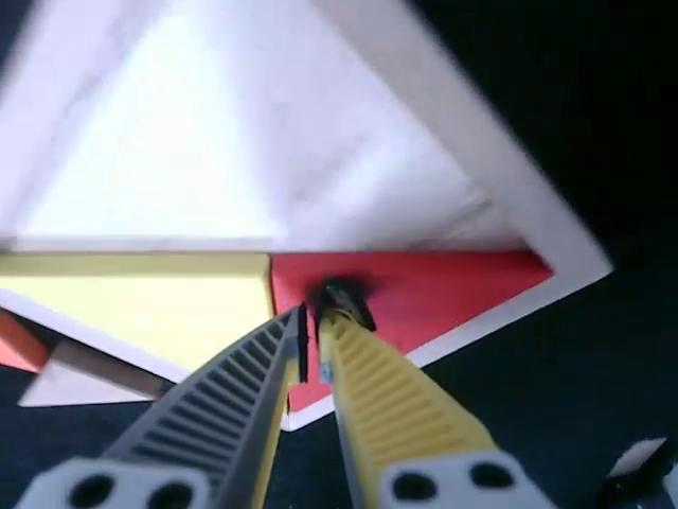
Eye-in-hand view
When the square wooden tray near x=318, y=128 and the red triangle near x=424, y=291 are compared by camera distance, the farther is the red triangle.
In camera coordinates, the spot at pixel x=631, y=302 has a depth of 13.6 cm.
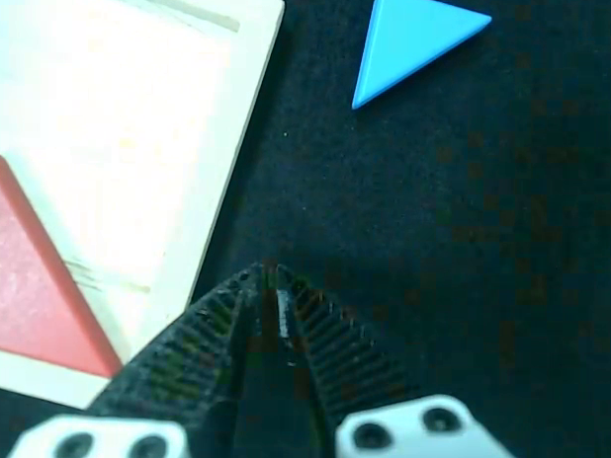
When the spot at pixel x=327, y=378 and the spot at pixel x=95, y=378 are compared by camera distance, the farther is the spot at pixel x=95, y=378.
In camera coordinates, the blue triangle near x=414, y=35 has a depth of 12.5 cm.
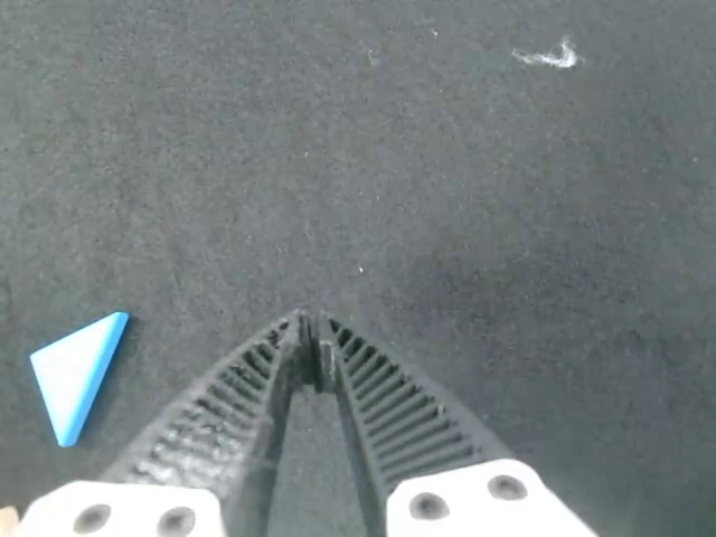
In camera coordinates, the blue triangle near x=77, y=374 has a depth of 17.3 cm.
